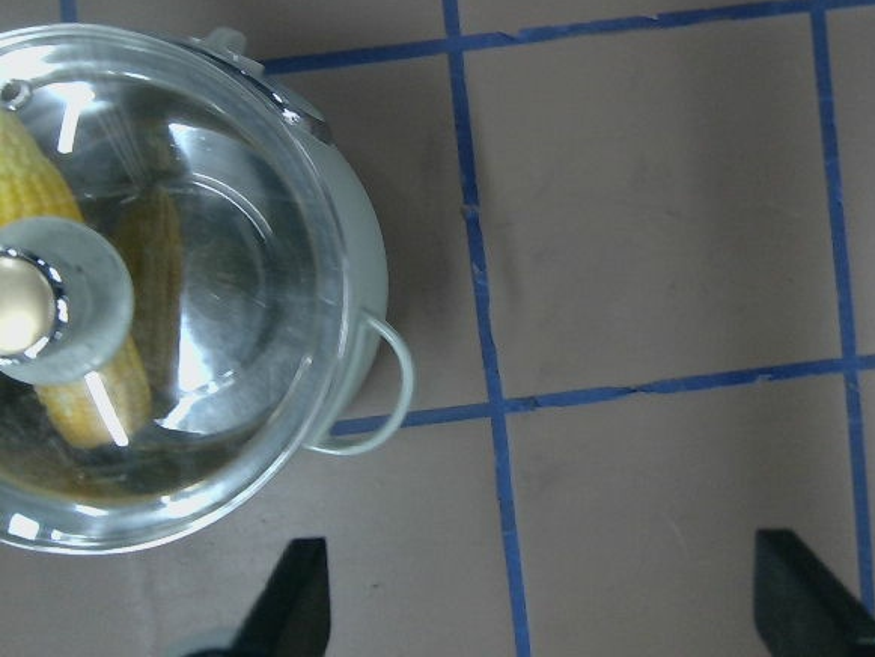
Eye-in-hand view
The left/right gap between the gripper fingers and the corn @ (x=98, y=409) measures 20 cm to the left.
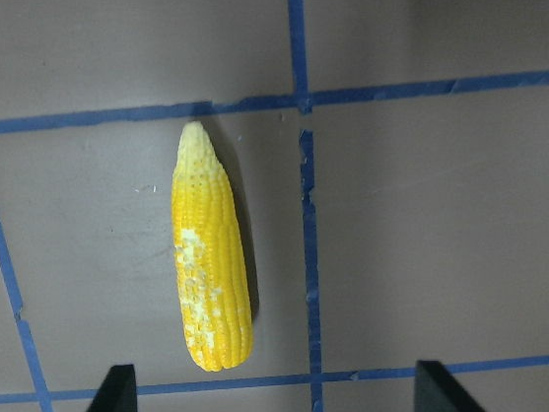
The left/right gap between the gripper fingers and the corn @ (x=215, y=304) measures 3 cm to the left.
